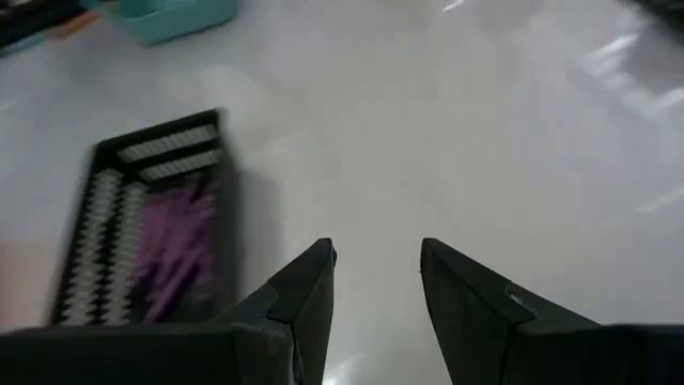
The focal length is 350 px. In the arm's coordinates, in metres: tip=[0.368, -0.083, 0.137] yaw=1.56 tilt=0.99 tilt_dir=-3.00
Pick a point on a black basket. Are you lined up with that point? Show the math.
Black basket: at (148, 159)
Spot straight below the gripper: (410, 347)
Offset right in the image ≈ -0.198 m
Offset up in the image ≈ 0.143 m
Image right, in the arm's axes = (cos(yaw), sin(yaw)) = (cos(1.56), sin(1.56)) = (0.011, 1.000)
Image up, in the arm's axes = (-sin(yaw), cos(yaw)) = (-1.000, 0.011)
Move = offset right × image right + offset up × image up = -0.198 × (0.011, 1.000) + 0.143 × (-1.000, 0.011) = (-0.145, -0.196) m
Goal = tip + move = (0.368, -0.083) + (-0.145, -0.196) = (0.223, -0.279) m
Distance to move = √((-0.145)² + (-0.196)²) = 0.244 m
Lined up (within 0.02 m)? 0.244 ≥ 0.02, so no
